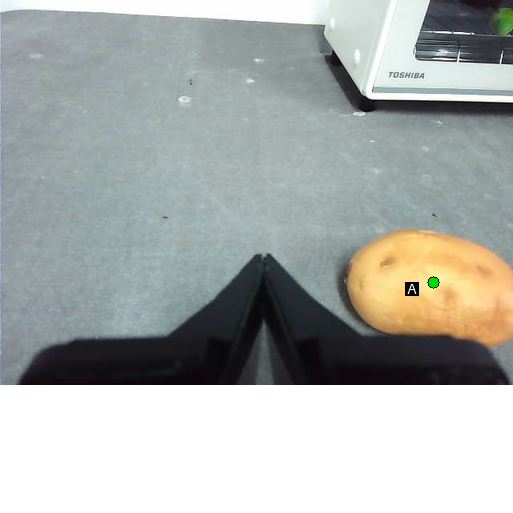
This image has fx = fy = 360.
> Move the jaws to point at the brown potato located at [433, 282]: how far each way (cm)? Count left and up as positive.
[-8.5, -3.5]
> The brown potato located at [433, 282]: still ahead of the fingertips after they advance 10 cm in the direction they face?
No.
